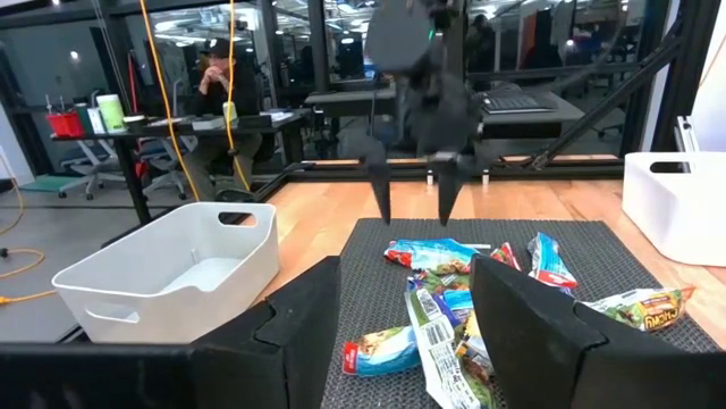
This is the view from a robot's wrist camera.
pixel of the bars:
x=455, y=297
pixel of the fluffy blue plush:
No fluffy blue plush in this image.
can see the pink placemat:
No.
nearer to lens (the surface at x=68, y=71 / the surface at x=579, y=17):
The surface at x=579, y=17.
